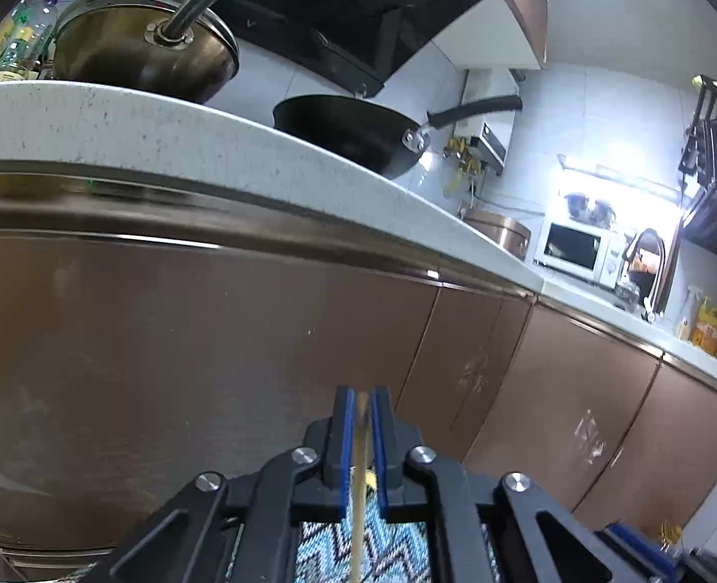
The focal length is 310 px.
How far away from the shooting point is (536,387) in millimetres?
787

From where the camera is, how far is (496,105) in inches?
15.53

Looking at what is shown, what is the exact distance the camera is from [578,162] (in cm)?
116.9

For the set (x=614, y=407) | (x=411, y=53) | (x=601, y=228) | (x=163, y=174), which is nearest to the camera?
(x=163, y=174)

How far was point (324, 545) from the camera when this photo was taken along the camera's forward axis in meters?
0.232

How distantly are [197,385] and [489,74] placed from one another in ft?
5.053

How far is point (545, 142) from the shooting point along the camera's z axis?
127.5 cm

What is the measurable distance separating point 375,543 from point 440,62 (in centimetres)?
152.5

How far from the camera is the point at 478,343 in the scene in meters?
0.568

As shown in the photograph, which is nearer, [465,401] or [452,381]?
[452,381]

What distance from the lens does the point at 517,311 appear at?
2.359ft

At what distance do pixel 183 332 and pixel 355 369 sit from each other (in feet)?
0.614

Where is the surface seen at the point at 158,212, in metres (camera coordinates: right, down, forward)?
(-0.114, -0.047, 0.146)

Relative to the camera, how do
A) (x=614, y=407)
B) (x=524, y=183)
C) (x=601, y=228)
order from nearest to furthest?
(x=614, y=407) → (x=601, y=228) → (x=524, y=183)

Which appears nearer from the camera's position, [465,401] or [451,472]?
[451,472]

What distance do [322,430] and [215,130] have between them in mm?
166

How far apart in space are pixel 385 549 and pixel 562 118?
6.151 feet

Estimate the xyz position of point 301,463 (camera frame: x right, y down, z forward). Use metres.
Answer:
(-0.015, 0.045, 0.072)

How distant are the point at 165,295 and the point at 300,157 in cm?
12.5

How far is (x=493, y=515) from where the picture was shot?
0.059 m

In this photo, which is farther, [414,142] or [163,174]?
[414,142]

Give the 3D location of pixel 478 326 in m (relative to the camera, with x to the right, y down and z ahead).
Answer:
(0.220, 0.062, 0.536)

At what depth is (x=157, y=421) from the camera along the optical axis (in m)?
0.177
